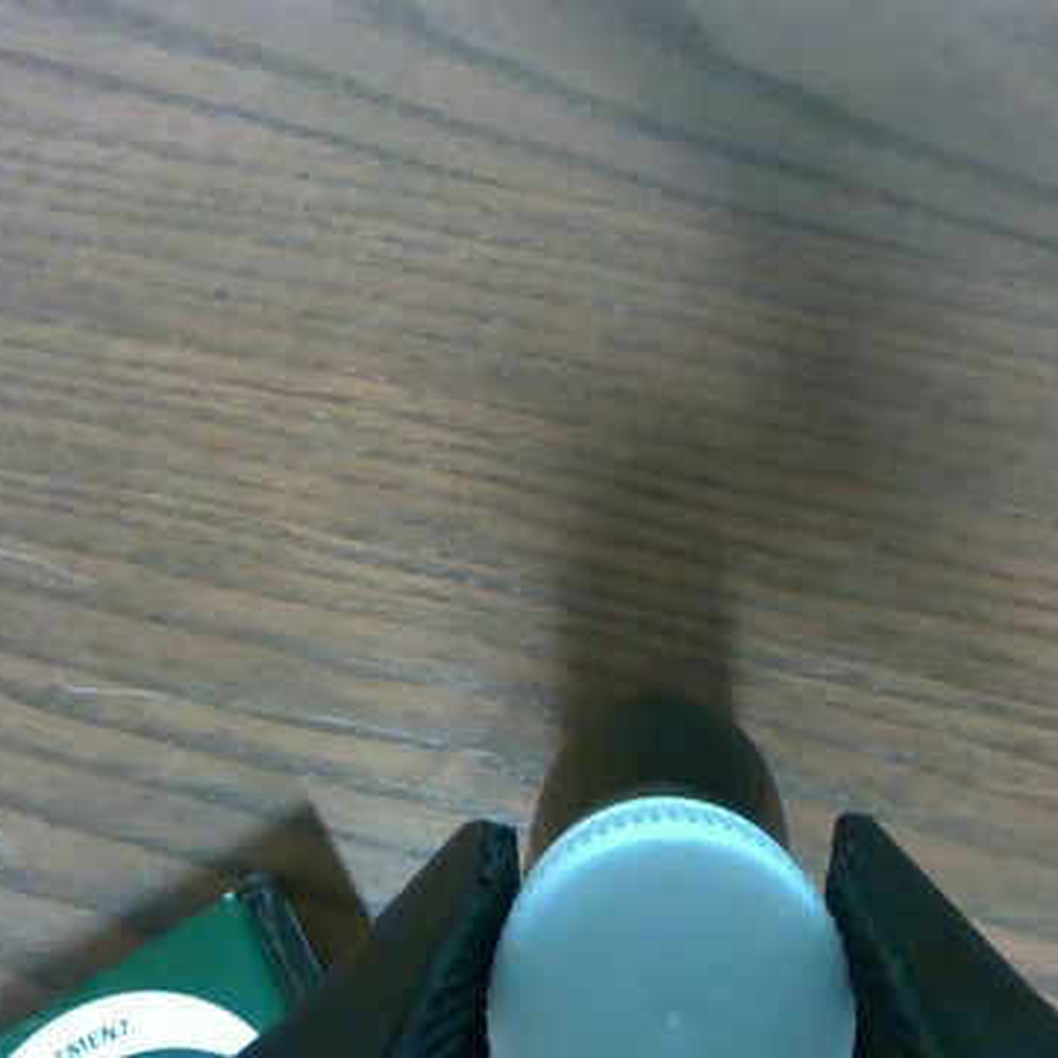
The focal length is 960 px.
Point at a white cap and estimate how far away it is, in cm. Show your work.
Location: (668, 956)
Edge pixels: (506, 927), (833, 927)
Size in the image = 833 - 506 = 327 px
Real size: about 2.6 cm
Depth = focal length * real size / size in the image = 960 * 2.6 / 327 = 7.6 cm
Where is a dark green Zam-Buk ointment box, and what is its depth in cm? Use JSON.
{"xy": [198, 994], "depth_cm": 15.1}
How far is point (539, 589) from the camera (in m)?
0.192
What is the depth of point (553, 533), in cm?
19.5
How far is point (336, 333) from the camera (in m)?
0.202
